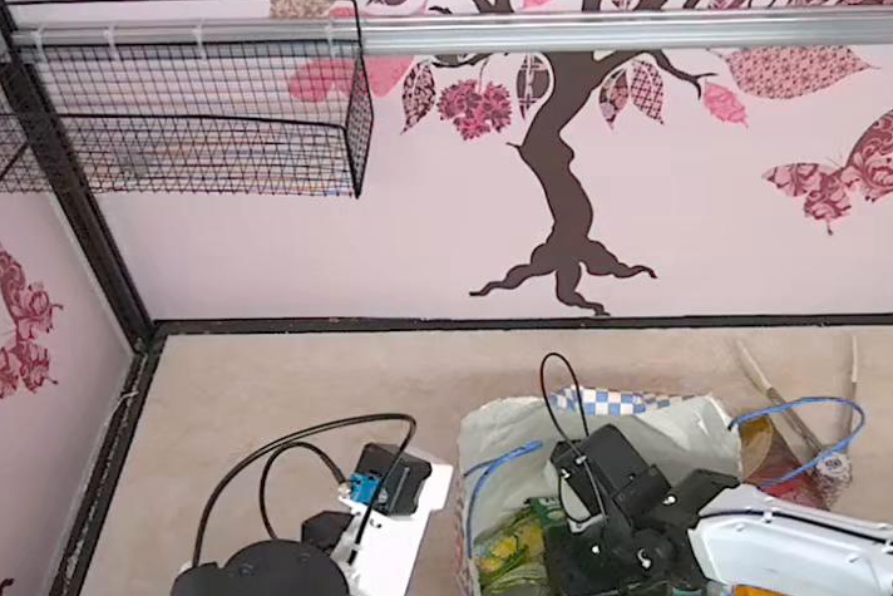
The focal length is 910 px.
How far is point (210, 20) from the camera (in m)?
0.934
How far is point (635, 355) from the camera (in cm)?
121.3
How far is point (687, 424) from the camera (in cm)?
87.0
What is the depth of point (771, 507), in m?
0.647
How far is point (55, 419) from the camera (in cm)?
107.3
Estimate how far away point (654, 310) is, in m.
1.248
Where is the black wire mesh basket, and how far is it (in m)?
(191, 88), 0.957 m
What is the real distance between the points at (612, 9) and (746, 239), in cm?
37.4
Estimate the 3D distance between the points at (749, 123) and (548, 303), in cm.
36.0
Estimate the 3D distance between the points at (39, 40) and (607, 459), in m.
0.720
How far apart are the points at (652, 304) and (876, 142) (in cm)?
34.6
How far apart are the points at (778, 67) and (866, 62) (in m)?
0.096
